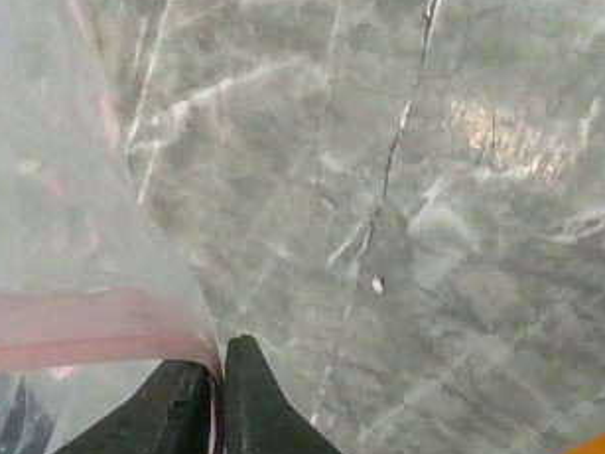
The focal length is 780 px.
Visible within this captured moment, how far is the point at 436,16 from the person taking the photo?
220 mm

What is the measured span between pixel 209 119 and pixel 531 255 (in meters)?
0.15

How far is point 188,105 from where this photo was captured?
1.043ft

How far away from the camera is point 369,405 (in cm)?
26.8

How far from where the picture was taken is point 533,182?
20.7 cm

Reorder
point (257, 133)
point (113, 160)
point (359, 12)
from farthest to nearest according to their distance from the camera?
point (113, 160)
point (257, 133)
point (359, 12)

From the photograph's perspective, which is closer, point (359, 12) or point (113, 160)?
point (359, 12)

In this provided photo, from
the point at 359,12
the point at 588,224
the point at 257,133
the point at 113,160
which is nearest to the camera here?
the point at 588,224

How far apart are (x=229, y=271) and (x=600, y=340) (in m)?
0.16

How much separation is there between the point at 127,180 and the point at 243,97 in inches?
4.42

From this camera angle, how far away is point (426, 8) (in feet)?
0.73

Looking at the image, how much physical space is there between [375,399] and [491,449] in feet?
0.15

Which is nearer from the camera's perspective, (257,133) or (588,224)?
(588,224)

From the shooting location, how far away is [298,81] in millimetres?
267

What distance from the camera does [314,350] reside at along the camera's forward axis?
0.937 feet

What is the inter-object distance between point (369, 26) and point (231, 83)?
7.3 centimetres

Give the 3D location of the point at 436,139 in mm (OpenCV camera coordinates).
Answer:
(38, -25, 228)

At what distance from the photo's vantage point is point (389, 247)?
0.25m

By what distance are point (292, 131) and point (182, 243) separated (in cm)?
9.4

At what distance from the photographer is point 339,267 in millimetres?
267

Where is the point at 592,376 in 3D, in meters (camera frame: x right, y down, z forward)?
(0.074, 0.038, 0.204)

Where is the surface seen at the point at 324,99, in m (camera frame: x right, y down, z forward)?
(0.007, -0.042, 0.259)
